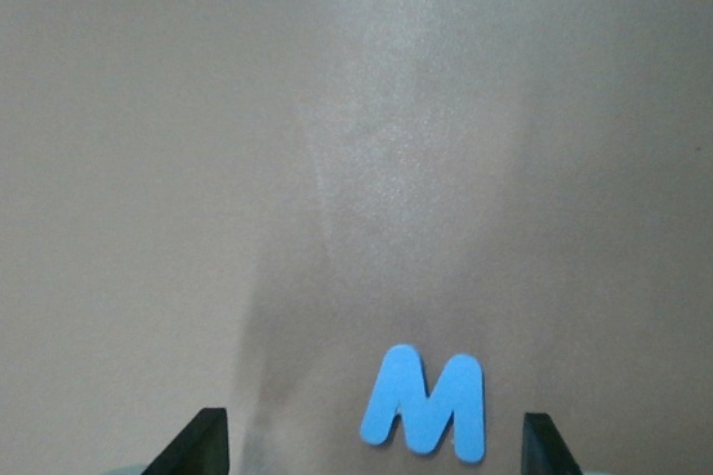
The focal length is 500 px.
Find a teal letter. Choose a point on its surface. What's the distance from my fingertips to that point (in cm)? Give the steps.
Where the fingertips would meet: at (376, 437), depth: about 16.4 cm
Teal letter: at (399, 394), depth: about 15.7 cm
Ahead = object depth - fingertip depth = 15.7 - 16.4 = -0.7 cm
Right of the fingertips: about 0.8 cm
Down from the fingertips: about -1.6 cm
Distance = sqrt(ahead^2 + right^2 + down^2) = sqrt((-0.7)^2 + 0.8^2 + (-1.6)^2) = 1.9 cm
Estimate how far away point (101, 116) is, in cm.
18.6
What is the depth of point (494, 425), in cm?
15.9
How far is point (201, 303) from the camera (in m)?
0.17
